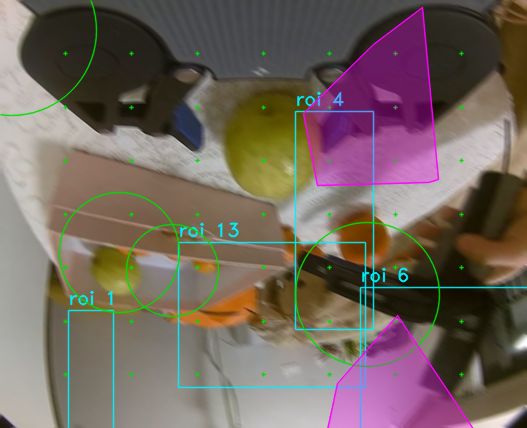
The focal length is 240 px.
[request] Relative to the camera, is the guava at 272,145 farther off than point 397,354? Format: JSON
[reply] {"estimate": false}
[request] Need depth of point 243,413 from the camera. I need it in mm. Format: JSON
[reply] {"estimate_mm": 1388}
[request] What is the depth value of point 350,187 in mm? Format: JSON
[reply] {"estimate_mm": 246}
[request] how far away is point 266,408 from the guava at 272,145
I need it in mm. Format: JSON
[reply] {"estimate_mm": 2145}
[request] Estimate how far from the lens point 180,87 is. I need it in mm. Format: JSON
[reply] {"estimate_mm": 59}
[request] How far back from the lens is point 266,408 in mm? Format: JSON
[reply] {"estimate_mm": 1477}
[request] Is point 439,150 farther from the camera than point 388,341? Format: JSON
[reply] {"estimate": false}
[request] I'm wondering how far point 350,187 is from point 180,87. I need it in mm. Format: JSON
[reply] {"estimate_mm": 220}
